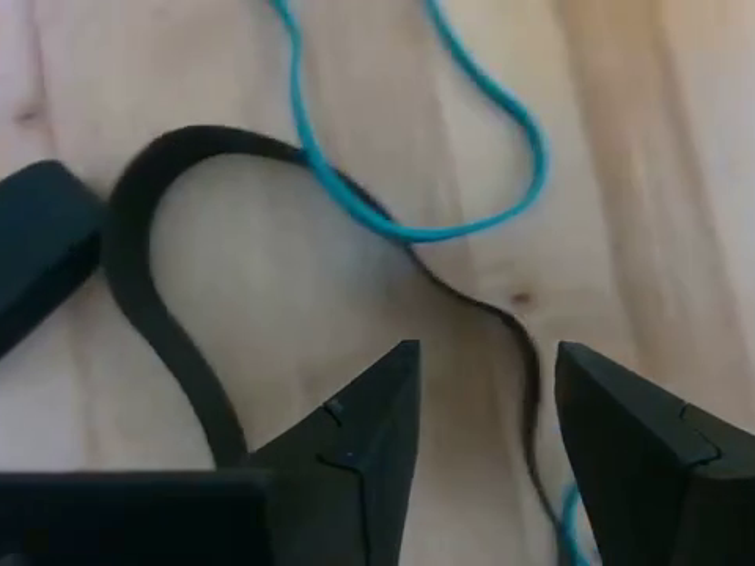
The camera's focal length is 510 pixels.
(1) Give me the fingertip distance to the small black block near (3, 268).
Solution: 10.1 centimeters
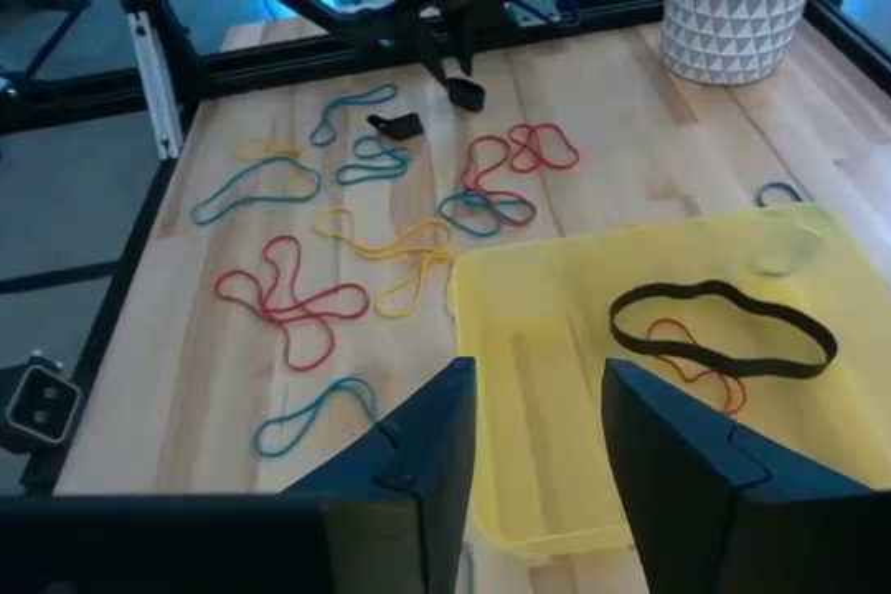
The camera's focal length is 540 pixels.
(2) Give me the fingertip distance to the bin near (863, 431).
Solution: 30.7 centimeters
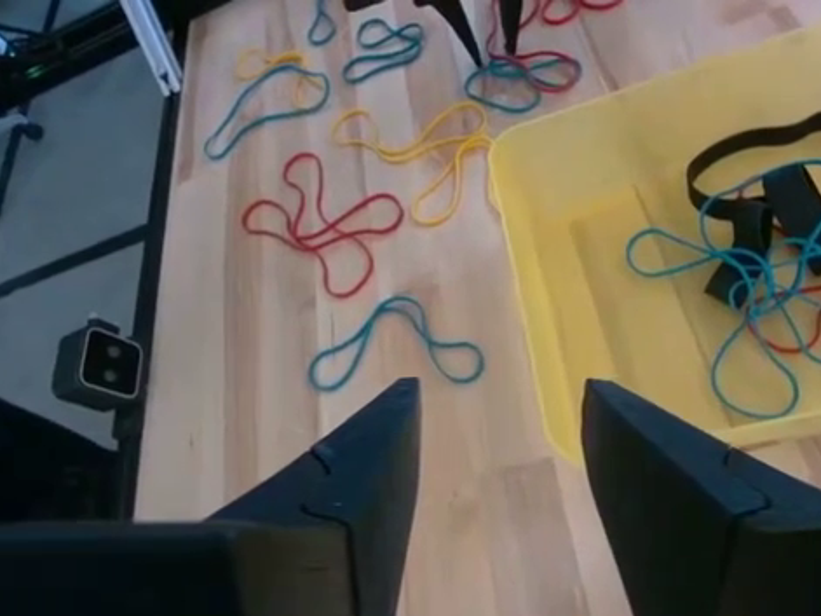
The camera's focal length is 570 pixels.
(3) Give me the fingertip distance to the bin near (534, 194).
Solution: 25.5 centimeters
